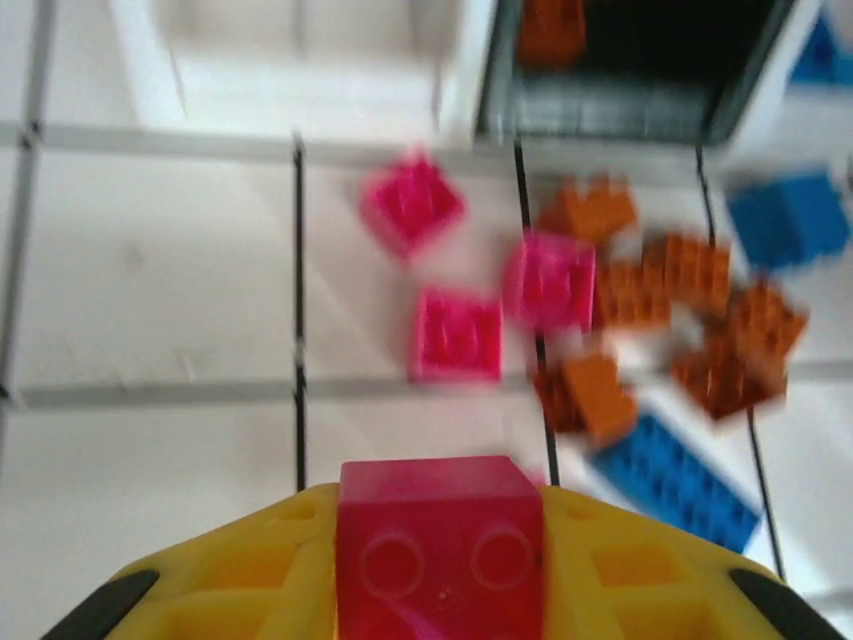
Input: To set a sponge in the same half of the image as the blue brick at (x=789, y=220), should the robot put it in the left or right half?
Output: right
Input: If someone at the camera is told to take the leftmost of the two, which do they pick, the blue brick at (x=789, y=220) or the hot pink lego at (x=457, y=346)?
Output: the hot pink lego
